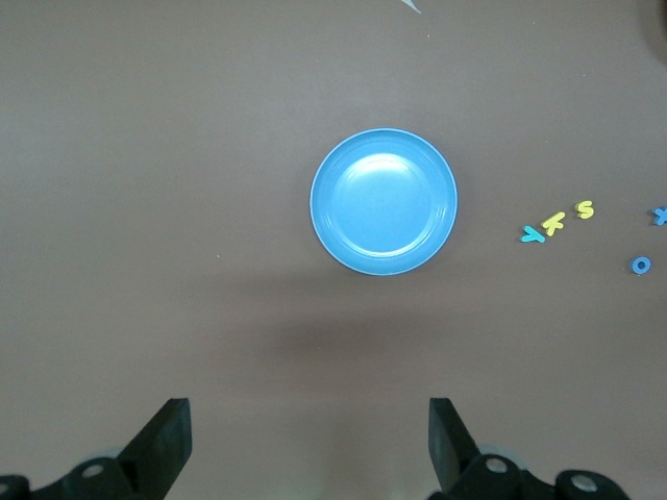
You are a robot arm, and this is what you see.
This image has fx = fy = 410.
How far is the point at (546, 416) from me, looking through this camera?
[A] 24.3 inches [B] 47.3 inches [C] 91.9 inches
A
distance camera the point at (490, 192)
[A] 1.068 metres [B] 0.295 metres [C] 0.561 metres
C
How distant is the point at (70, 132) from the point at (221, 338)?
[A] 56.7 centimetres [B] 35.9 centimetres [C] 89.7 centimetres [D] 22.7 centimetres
B
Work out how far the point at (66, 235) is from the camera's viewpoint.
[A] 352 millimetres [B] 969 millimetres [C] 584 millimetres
C
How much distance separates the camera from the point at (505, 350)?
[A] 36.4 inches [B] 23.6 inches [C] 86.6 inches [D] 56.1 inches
B
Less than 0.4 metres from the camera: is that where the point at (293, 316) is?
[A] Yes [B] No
B
